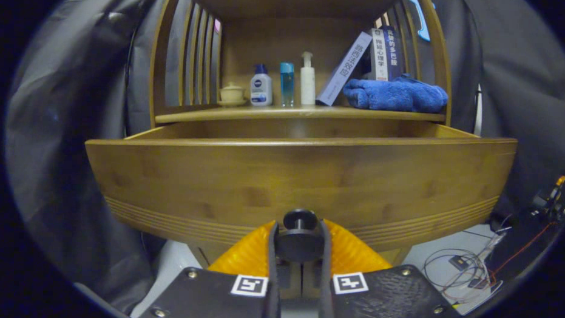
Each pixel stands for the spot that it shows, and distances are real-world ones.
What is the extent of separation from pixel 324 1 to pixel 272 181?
587 millimetres

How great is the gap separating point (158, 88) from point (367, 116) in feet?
1.255

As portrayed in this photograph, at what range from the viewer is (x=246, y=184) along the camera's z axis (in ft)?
0.508

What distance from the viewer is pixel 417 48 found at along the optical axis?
11.77 inches

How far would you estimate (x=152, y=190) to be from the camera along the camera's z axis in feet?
0.567

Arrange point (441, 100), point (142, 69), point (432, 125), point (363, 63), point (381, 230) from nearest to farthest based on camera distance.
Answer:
point (381, 230), point (441, 100), point (432, 125), point (363, 63), point (142, 69)

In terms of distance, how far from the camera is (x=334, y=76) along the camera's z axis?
0.439 meters

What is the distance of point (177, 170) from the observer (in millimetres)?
160

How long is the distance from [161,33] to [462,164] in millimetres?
509

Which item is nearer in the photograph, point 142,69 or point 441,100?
point 441,100

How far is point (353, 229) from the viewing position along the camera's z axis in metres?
0.157

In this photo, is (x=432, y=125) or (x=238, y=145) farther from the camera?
(x=432, y=125)

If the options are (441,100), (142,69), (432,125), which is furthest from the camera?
(142,69)

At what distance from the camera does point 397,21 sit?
0.333m

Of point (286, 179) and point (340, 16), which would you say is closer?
point (286, 179)

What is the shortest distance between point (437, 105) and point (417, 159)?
8.35 inches

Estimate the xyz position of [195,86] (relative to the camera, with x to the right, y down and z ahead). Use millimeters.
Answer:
(-243, -222, 476)

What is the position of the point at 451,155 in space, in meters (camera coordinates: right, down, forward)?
(0.146, -0.001, 0.127)

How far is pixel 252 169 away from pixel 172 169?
77mm

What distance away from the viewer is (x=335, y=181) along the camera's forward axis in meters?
0.145

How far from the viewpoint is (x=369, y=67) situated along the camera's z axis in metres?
0.433

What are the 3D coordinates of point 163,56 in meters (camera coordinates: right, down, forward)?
(-0.241, -0.222, 0.287)

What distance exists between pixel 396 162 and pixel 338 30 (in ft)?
2.093
